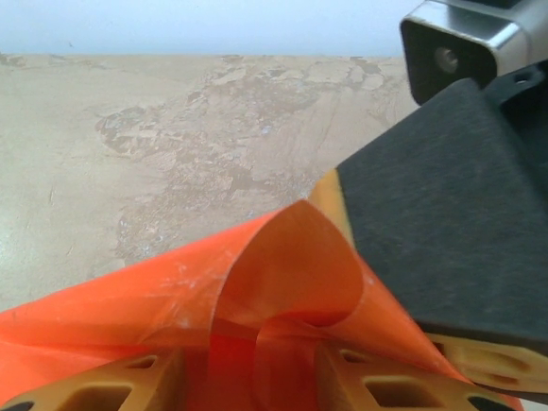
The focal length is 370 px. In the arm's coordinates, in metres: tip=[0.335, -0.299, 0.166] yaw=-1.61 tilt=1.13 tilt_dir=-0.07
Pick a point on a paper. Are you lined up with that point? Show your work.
Paper: at (115, 312)
Spot straight below the gripper: (246, 360)
Offset right in the image ≈ -0.029 m
Offset up in the image ≈ 0.002 m
Image right, in the arm's axes = (cos(yaw), sin(yaw)) = (cos(-1.61), sin(-1.61)) = (-0.039, -0.999)
Image up, in the arm's axes = (-sin(yaw), cos(yaw)) = (0.999, -0.039)
Move = offset right · image right + offset up · image up = -0.029 · (-0.039, -0.999) + 0.002 · (0.999, -0.039) = (0.003, 0.029) m
Target = tip + move = (0.335, -0.299) + (0.003, 0.029) = (0.338, -0.270) m
Distance to move = √(0.003² + 0.029²) = 0.029 m
Lined up (within 0.02 m)? 0.029 ≥ 0.02, so no
